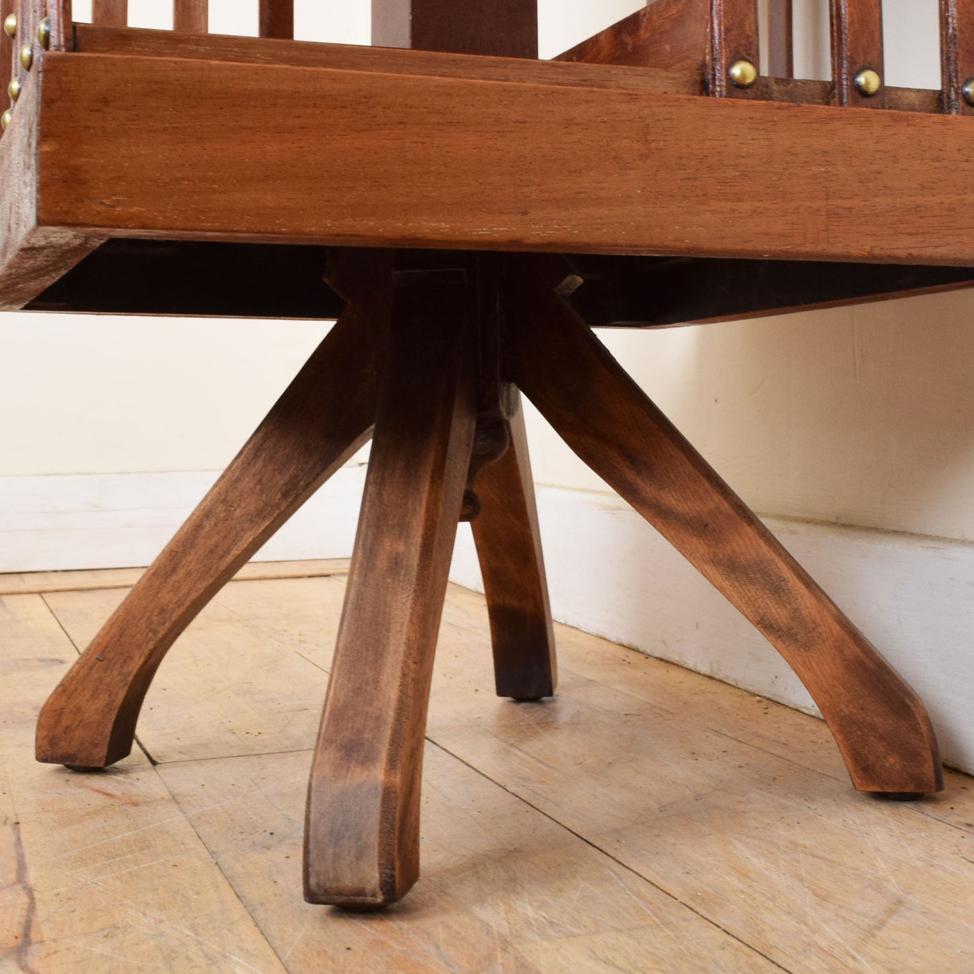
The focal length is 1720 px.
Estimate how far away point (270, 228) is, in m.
0.630
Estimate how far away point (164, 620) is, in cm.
91.1
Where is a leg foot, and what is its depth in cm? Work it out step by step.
Pixel: (393, 617)
Endpoints: (349, 905), (441, 291)
Apparent size = √((441 − 349)² + (905 − 291)²) = 621 px
Actual size ≈ 27.6 cm
Depth = focal length × actual size ÷ apparent size = 1720 × 27.6 ÷ 621 = 76.4 cm
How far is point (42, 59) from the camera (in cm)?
60.9
